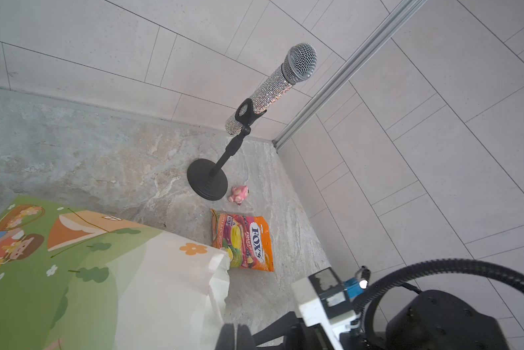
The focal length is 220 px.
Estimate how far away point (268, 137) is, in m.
0.892
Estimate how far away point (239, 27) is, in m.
0.491
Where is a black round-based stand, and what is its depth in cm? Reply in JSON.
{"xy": [205, 174], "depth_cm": 57.1}
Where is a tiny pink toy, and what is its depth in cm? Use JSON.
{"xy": [238, 190], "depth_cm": 59.5}
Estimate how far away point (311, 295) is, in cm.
20.1
